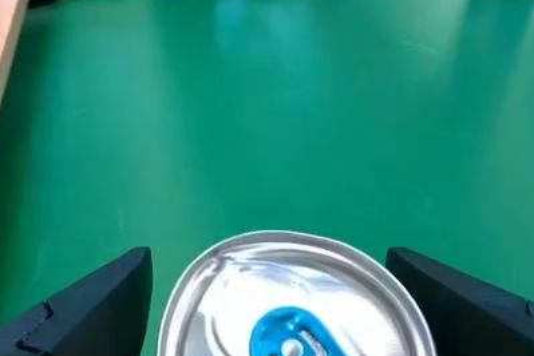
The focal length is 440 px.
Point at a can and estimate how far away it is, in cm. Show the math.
Location: (295, 345)
Opposite edges: (161, 329), (428, 329)
Apparent size = 428 − 161 = 267 px
Real size ≈ 5.3 cm
Distance from the camera = focal length × real size ÷ apparent size = 440 × 5.3 ÷ 267 = 8.7 cm
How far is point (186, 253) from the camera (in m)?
0.25
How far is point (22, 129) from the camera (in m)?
0.32
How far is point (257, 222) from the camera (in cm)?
25.5
